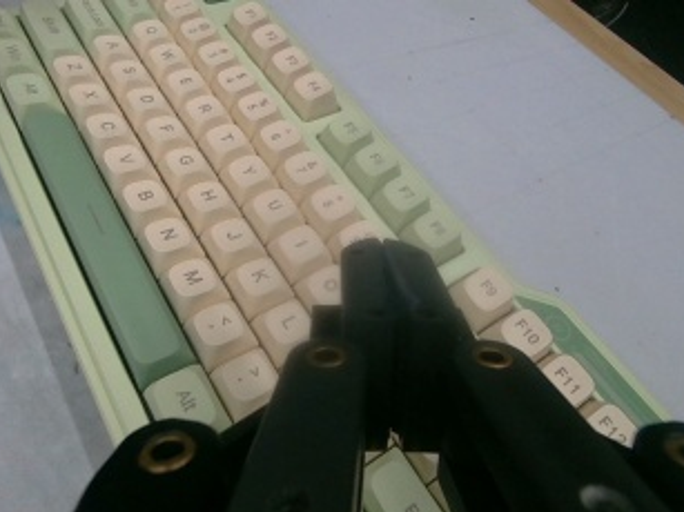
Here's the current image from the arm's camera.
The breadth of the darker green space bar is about 17 millimeters.
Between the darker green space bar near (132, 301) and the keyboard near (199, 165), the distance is 59 millimeters.
